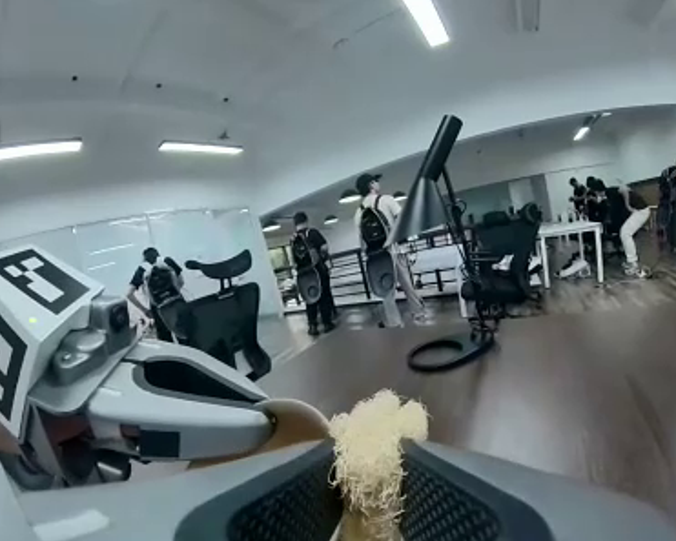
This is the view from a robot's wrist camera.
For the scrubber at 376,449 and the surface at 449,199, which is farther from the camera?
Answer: The surface at 449,199.
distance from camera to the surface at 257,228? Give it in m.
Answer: 5.353 m.
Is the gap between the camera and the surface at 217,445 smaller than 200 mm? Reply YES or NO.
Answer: YES.
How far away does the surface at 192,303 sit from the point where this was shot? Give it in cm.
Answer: 134.5 cm.
